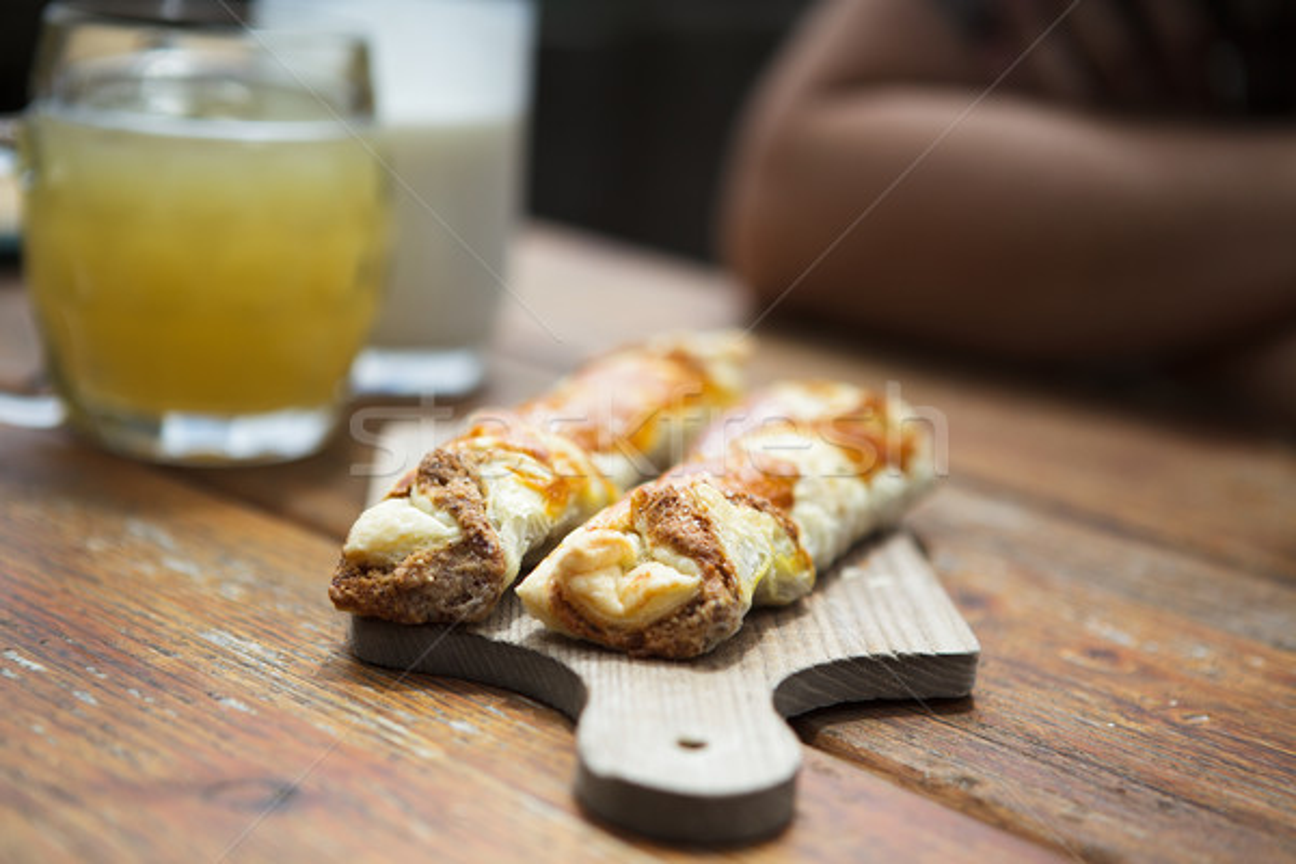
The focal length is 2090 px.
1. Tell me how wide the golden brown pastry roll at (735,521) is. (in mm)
38
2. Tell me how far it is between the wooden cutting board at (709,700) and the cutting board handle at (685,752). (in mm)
23
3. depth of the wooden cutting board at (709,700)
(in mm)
414
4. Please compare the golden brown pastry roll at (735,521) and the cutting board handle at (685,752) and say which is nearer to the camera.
cutting board handle
